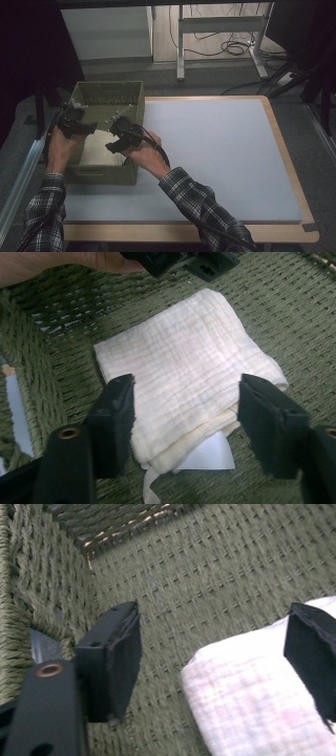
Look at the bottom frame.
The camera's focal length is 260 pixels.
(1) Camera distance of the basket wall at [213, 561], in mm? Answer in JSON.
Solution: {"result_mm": 240}
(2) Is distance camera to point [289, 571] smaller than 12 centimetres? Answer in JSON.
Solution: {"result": false}
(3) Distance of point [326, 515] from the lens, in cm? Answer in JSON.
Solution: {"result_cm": 22.0}
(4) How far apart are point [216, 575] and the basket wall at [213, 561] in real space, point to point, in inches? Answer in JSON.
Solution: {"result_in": 0.6}
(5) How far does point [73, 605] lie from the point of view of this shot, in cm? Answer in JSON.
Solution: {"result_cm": 20.7}
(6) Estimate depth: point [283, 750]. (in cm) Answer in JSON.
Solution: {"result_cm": 14.5}
